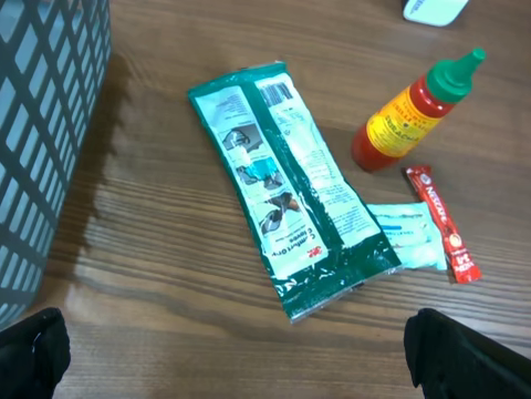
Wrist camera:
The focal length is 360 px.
After going 9.7 cm forward, am I still short of the grey grid-patterned basket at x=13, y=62?
Yes

image from the wrist: is it up or down to get on the grey grid-patterned basket
up

Where does the grey grid-patterned basket sit laterally compared with the fingertips, in centimeters? Just the number. Count right as positive.
-12.6

